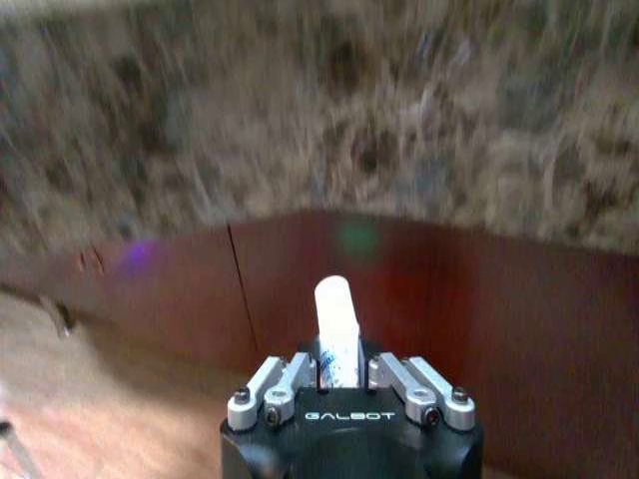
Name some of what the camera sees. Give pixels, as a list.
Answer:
- bottle (336,325)

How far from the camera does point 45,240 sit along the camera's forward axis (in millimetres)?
377

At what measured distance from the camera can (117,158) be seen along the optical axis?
1.111 feet
